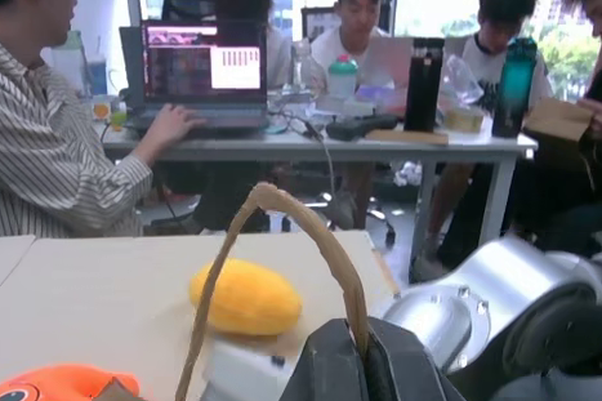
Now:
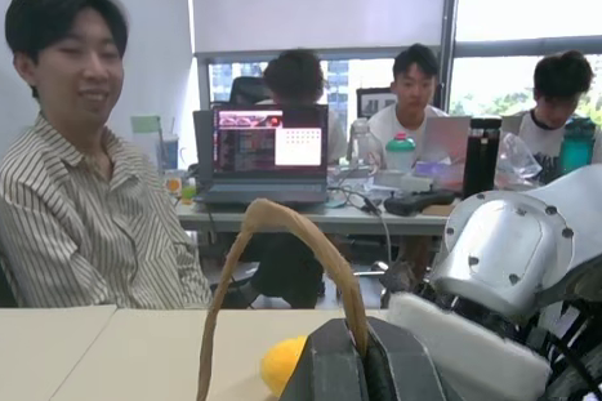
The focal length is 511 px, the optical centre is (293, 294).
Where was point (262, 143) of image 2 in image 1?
[196, 64]
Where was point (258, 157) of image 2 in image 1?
[193, 80]
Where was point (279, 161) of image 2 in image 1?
[215, 84]
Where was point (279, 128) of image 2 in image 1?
[214, 47]
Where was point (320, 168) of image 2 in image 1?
[259, 91]
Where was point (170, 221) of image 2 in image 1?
[94, 149]
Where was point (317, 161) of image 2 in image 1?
[256, 84]
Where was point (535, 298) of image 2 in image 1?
moved
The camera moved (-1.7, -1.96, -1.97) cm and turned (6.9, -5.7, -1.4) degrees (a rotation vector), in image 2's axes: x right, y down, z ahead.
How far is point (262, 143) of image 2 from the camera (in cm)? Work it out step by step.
Match in image 1: (196, 64)
Lens distortion: small
Without the rotation = (196, 64) rotated by (-6.9, 5.7, 1.4) degrees = (256, 135)
Parallax in y = 135 - 143 = -8 px, too small to triangulate
Depth ~ 136.8 cm
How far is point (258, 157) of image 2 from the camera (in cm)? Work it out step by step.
Match in image 1: (193, 80)
Lens distortion: small
Without the rotation = (193, 80) rotated by (-6.9, 5.7, 1.4) degrees = (252, 150)
Parallax in y = 150 - 157 = -7 px, too small to triangulate
Depth ~ 138.0 cm
